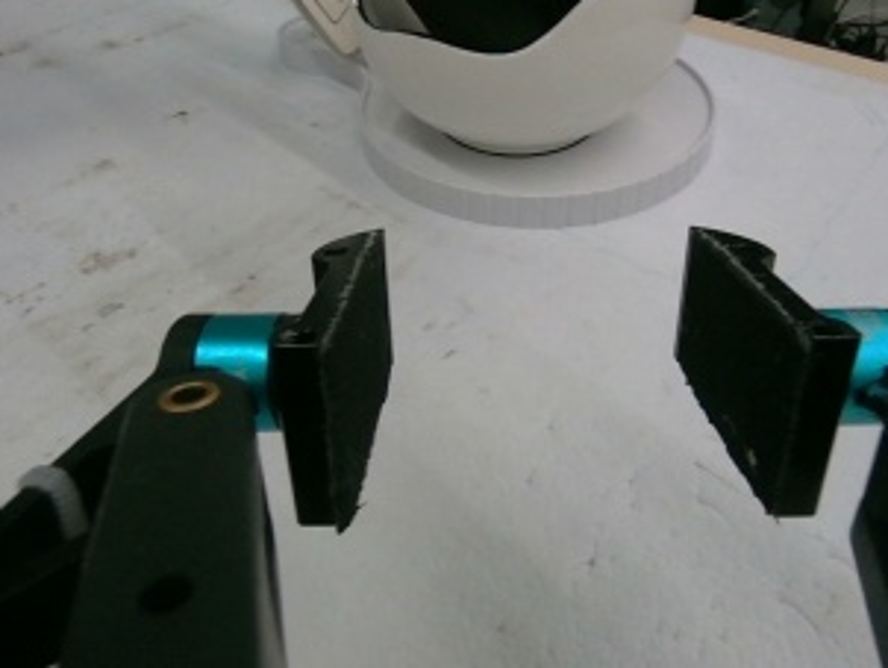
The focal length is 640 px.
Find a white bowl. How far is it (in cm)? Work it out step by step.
Pixel: (524, 101)
Endpoints: (393, 94), (677, 44)
Size in pixels = sqrt((677 - 393)**2 + (94 - 44)**2) = 288 px
True size ~ 10.8 cm
Distance from the camera = focal length * true size / size in pixels = 640 * 10.8 / 288 = 24.0 cm
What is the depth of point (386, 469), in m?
0.182
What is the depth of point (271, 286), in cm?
23.7
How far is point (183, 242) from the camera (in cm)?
25.6
